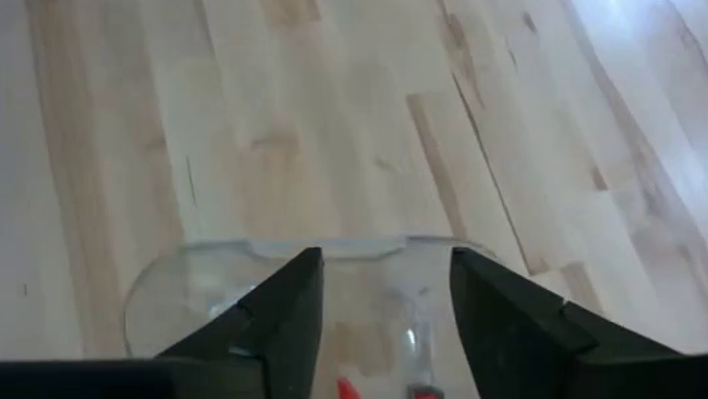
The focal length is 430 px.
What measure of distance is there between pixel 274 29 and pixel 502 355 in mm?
311

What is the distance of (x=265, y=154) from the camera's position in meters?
0.306

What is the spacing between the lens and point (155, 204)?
0.288 m

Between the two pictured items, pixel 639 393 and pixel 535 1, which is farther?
pixel 535 1

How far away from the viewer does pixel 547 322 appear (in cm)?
6.9

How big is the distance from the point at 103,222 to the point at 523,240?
0.287 m

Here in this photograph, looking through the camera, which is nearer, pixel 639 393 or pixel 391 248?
pixel 639 393

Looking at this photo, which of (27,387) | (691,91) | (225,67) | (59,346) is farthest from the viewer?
(691,91)

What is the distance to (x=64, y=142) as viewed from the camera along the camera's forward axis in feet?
0.956

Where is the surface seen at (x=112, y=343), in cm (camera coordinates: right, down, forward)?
(-14.7, 8.8, 26.3)

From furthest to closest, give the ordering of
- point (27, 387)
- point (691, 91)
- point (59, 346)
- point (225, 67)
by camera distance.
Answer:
point (691, 91)
point (225, 67)
point (59, 346)
point (27, 387)

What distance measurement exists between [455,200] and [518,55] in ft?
0.458

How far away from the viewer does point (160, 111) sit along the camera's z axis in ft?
1.002

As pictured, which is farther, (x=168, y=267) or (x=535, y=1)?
(x=535, y=1)

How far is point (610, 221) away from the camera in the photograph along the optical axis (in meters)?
0.322

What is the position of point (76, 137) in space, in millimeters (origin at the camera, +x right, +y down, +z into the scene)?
(-189, -42, 293)

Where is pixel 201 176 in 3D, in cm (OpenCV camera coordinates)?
(-10.4, -1.6, 29.6)

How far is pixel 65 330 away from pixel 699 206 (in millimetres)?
456

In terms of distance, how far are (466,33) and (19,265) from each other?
1.177 feet

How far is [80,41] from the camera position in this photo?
0.312 metres

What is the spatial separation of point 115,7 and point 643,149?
425mm

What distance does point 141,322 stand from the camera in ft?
0.878

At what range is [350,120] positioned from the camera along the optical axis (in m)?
0.320
